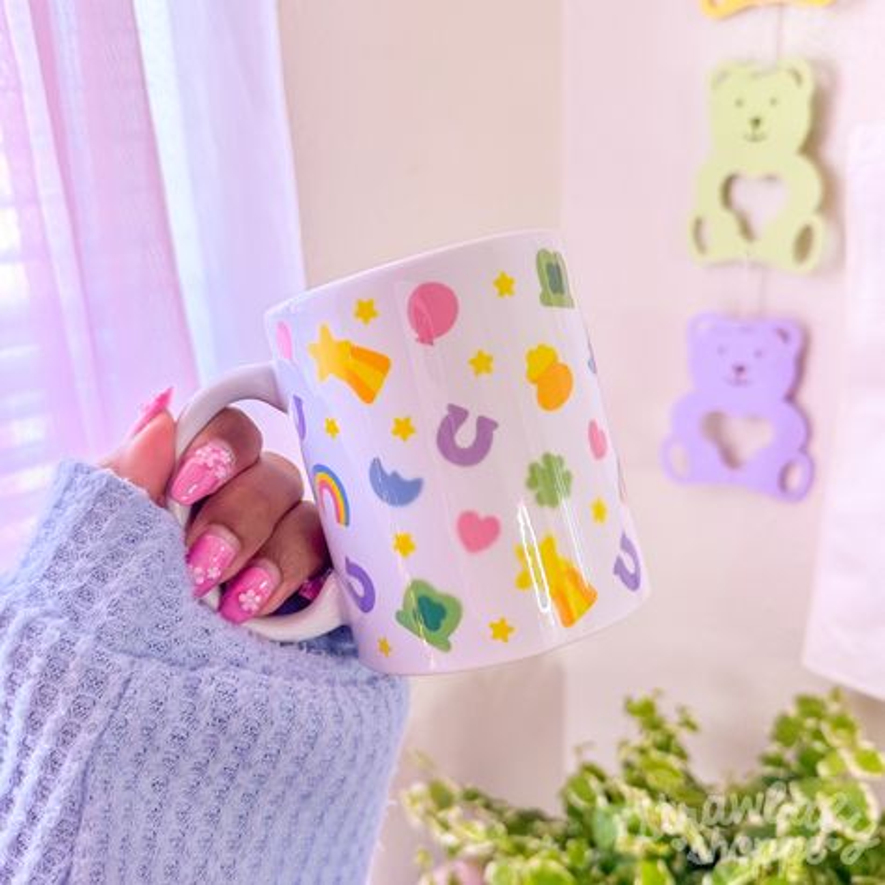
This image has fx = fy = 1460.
- Verify: point column 36, row 27 has smaller depth from the camera than point column 68, row 646.
- nope
- Verify: point column 84, row 81 has smaller depth from the camera than point column 14, row 611.
- nope
- The white ceramic mug seen at column 450, row 456 and point column 68, row 646: distance?
- about 102 mm
